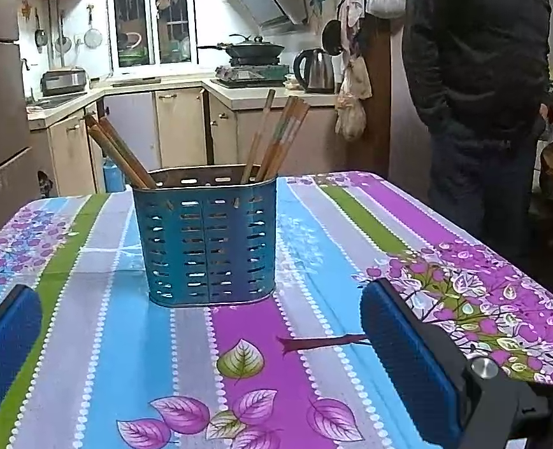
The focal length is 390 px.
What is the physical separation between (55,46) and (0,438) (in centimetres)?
340.0

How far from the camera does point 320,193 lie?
2.471 feet

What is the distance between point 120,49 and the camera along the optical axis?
3057 millimetres

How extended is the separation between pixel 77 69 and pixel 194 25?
3.796 ft

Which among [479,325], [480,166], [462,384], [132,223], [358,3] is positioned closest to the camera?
[462,384]

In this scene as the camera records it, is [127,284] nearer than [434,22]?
Yes

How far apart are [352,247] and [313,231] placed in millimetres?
74

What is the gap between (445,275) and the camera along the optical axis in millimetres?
461

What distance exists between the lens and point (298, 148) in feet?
5.665

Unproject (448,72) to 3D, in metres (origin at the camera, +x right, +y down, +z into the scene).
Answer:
(0.459, -0.367, 0.884)

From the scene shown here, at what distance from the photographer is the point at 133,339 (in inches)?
14.53

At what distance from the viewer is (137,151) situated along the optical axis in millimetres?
2916

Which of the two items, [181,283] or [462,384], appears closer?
[462,384]

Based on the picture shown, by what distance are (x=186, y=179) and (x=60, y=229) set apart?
31.4 centimetres

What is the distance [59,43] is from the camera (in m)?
2.716

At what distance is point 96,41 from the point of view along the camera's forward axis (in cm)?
284.7

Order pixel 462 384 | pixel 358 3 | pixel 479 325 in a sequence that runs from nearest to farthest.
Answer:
pixel 462 384 → pixel 479 325 → pixel 358 3

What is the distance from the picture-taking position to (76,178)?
1.835m

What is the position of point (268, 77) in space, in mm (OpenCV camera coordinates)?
(-27, -820, 2089)

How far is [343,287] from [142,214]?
0.246 m

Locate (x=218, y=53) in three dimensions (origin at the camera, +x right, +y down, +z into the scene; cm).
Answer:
(-45.6, -144.6, 307.3)

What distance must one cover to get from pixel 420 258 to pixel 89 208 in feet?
1.933

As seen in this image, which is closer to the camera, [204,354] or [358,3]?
[204,354]
